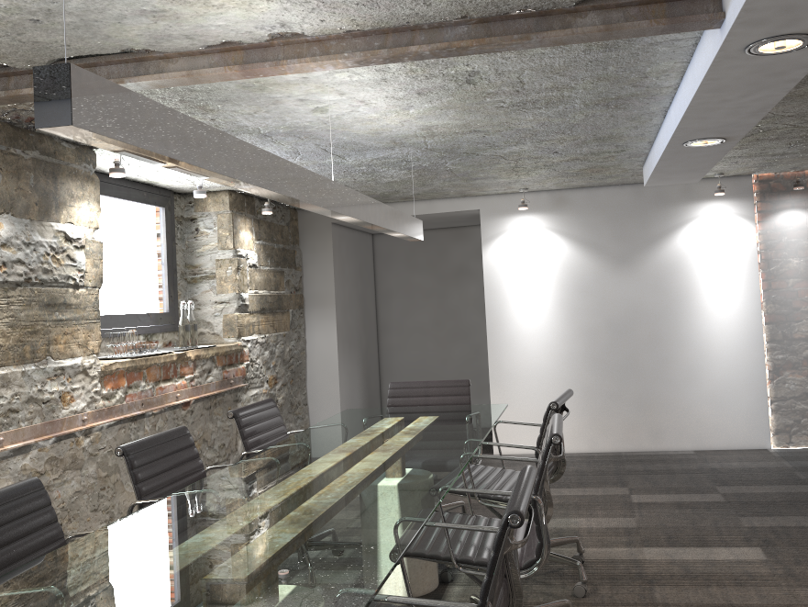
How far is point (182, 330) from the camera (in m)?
5.037
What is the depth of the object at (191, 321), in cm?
516.5
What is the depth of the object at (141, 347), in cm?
467.6
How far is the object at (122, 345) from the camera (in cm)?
446.3
